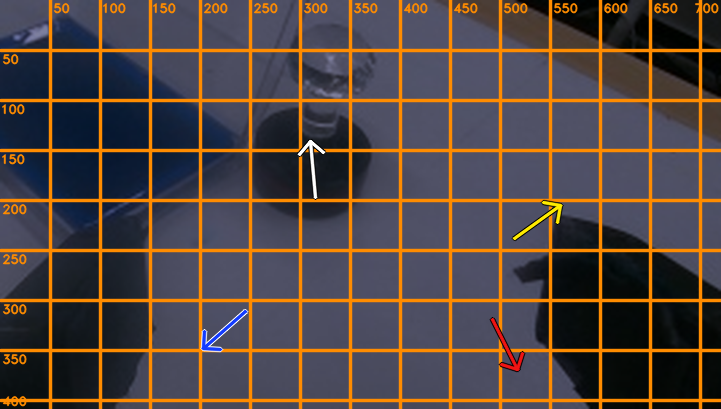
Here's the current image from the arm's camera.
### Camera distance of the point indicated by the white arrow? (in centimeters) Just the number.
25.9

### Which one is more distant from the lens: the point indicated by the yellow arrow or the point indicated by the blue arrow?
point indicated by the yellow arrow

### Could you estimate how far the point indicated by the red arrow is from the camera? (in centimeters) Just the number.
23.2

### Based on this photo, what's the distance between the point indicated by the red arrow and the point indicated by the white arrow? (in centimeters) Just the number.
12.7

